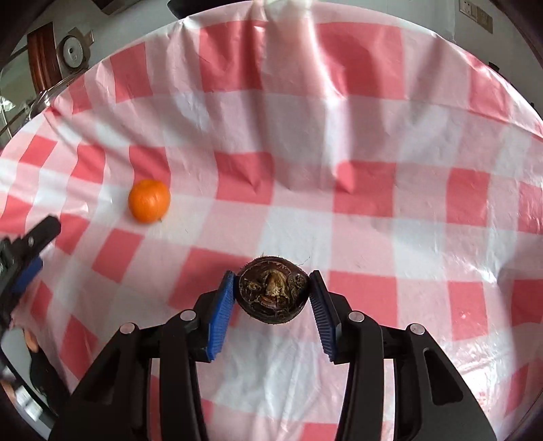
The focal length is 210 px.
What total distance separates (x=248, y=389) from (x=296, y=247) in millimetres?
113

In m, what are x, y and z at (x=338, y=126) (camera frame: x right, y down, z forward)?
(0.047, -0.071, 0.134)

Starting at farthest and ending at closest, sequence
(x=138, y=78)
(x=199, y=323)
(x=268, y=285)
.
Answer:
1. (x=138, y=78)
2. (x=268, y=285)
3. (x=199, y=323)

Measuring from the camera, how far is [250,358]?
11.4cm

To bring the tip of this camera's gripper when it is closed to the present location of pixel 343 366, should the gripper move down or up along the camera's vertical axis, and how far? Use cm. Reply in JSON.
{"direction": "down", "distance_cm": 5.4}

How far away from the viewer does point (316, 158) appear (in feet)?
0.513

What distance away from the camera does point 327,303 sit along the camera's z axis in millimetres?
85

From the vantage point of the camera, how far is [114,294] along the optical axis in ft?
0.458

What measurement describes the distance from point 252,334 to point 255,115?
157 mm

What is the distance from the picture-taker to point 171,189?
0.211 metres

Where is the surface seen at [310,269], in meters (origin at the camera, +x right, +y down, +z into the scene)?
(0.029, 0.033, 0.154)

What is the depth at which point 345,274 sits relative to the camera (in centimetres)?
14.9

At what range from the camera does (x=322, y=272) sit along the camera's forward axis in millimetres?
151

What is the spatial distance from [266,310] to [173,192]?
17.3cm

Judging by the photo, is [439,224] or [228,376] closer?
[228,376]

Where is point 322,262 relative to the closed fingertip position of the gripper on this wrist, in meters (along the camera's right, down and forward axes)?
(0.037, -0.008, 0.027)

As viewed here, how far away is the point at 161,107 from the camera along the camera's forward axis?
0.489 ft

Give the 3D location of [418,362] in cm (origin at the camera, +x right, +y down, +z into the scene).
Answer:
(4.8, 4.5, 4.5)

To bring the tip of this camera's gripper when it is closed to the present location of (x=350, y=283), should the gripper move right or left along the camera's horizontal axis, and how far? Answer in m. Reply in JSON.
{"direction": "right", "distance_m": 0.056}

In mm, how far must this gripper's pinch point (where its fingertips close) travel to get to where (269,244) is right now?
45

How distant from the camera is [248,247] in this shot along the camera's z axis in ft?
0.551

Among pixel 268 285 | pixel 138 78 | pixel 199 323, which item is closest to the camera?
pixel 199 323

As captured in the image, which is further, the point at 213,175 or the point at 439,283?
the point at 213,175

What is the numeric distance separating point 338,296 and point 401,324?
8.0 cm

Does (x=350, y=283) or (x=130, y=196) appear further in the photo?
(x=130, y=196)

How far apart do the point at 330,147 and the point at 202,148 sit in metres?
0.116

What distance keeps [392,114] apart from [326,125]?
0.052 metres
